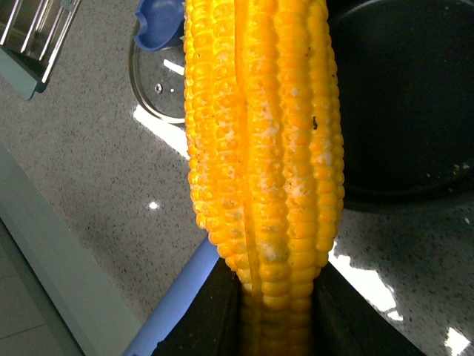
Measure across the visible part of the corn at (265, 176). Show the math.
Physical span ≈ 4.3 cm
Endpoints: (188, 179), (344, 174)
Span in pixels = √((344 - 188)² + (179 - 174)²) = 156 px
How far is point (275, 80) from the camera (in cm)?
7.3
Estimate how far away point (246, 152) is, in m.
0.075
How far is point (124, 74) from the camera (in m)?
0.350
